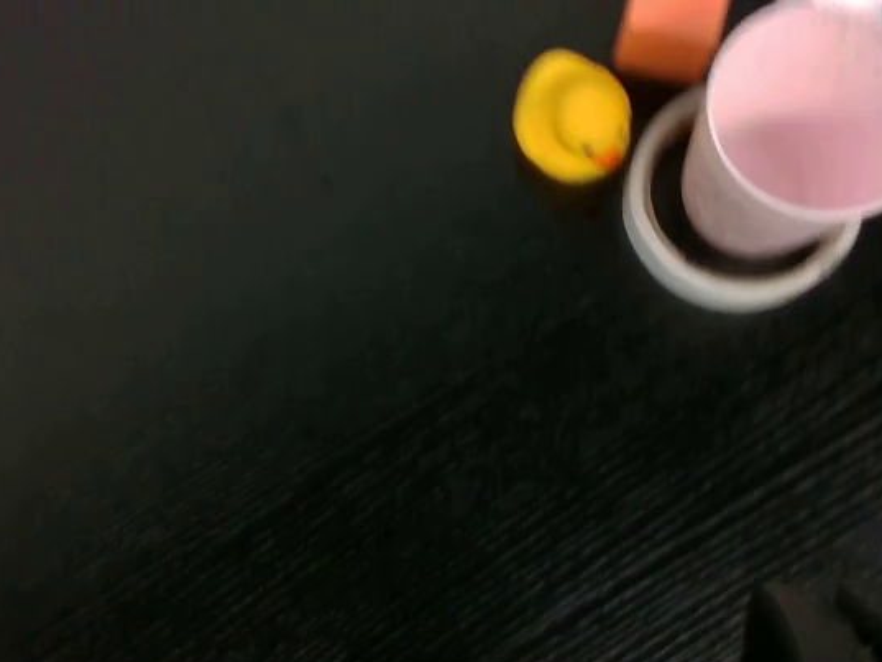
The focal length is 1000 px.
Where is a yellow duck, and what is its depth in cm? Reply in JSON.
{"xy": [572, 119], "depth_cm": 42.2}
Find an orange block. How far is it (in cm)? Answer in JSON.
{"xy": [670, 36], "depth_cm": 43.0}
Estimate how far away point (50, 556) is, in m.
0.41
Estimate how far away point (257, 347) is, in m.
0.42
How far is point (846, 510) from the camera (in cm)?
40.8
